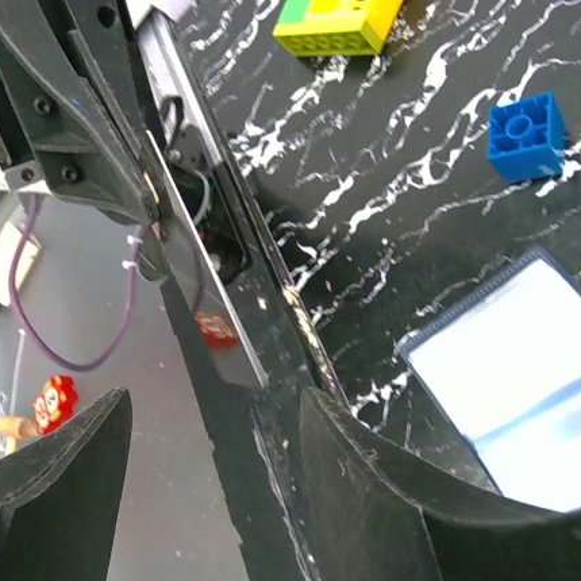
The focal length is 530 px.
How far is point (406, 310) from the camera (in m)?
0.368
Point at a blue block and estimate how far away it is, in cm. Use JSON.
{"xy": [526, 129], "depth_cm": 30.3}
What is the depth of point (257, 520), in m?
0.421
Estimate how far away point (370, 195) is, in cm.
40.6
